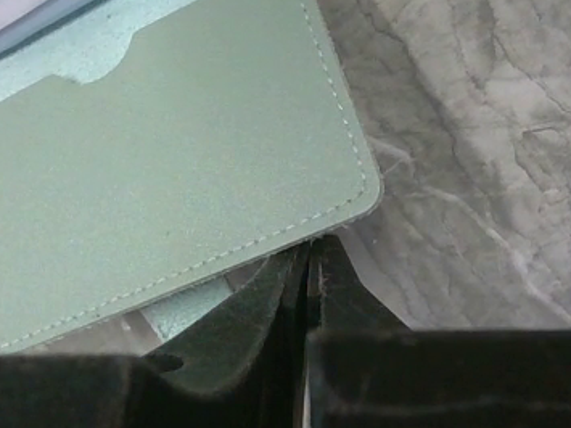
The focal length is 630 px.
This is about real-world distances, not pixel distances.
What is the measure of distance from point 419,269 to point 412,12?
0.203ft

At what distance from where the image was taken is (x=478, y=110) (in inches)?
5.57

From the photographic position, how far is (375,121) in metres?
0.149

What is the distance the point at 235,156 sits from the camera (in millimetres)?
128

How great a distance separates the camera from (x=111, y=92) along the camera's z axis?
14.3 cm

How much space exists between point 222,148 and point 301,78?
0.021 metres

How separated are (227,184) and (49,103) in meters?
0.052

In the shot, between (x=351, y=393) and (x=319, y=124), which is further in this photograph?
(x=319, y=124)

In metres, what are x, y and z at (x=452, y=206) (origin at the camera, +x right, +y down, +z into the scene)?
(0.040, -0.002, 0.149)

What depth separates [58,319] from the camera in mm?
139

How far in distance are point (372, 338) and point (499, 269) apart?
4.90 inches

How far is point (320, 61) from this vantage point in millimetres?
123

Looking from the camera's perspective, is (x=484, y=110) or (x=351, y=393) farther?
(x=484, y=110)

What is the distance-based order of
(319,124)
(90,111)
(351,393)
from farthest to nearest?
(90,111) → (319,124) → (351,393)

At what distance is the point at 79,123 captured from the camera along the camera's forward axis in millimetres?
145

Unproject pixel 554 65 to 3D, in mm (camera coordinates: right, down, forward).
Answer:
(60, -33, 135)

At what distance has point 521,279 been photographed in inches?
5.87

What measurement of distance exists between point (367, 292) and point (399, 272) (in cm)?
5.6

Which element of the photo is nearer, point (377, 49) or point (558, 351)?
point (558, 351)

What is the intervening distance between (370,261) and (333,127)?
0.160 ft

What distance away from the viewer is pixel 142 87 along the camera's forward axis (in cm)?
13.9

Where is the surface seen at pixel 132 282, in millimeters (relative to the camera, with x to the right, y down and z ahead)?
(-31, 14, 133)

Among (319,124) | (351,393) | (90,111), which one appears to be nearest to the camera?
(351,393)
